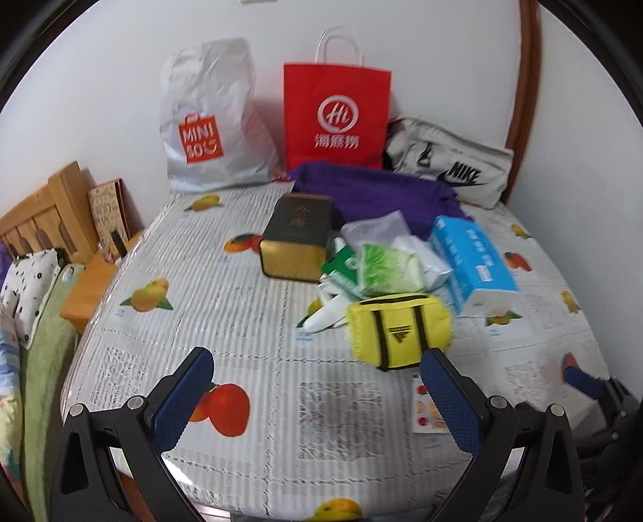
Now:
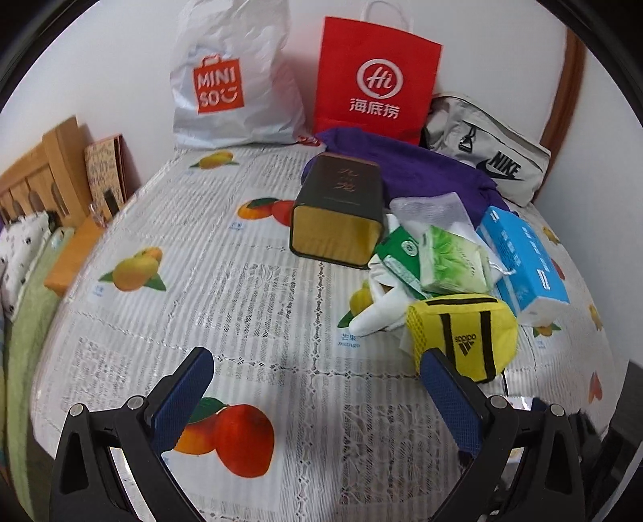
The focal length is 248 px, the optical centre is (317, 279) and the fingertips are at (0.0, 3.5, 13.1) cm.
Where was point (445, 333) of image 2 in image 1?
[377, 326]
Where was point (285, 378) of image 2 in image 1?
[258, 364]
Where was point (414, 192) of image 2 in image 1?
[367, 214]
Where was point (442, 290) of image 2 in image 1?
[376, 293]
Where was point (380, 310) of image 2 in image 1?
[327, 312]
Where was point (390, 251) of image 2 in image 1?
[336, 267]
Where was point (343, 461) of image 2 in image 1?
[299, 424]
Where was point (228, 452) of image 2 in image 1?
[217, 418]
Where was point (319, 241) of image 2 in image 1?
[283, 265]
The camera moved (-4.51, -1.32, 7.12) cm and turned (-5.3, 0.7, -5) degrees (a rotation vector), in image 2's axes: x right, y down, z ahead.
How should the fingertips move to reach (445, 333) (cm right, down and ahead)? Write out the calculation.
Match in image 1: (377, 326)
Lens distortion: too large to triangulate
Depth by eye ≈ 16.7 cm
Right of the camera ≈ 9.7 cm
Down from the camera ≈ 4.2 cm
Offset = (right, down, depth) - fingertips = (9.7, 4.2, 16.7) - (0.0, 3.5, 13.1) = (9.7, 0.7, 3.6) cm
If I closed now, would that point be between the fingertips? no
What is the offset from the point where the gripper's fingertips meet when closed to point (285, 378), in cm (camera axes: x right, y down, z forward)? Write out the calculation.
Match in image 1: (258, 364)
Lens distortion: small
Corrected for the turn = (258, 364) rotated by (5.3, -0.7, 5) degrees = (250, 334)
Shift in y = 334 - 378 = -44 px
Pixels from centre = 334 - 279 = 55 px
Depth = (focal length · move down - pixels from centre · move ahead) / shift = (248 · (-1.32) - 55 · 7.12) / (-44) = (-327.36 - 391.6) / (-44) = -718.96 / (-44) = 16.3 cm
Right of the camera ≈ -2.2 cm
Down from the camera ≈ 7.0 cm
Offset = (right, down, depth) - fingertips = (-2.2, 7.0, 16.3) - (0.0, 3.5, 13.1) = (-2.2, 3.5, 3.2) cm
If I closed now, would that point be between the fingertips? no
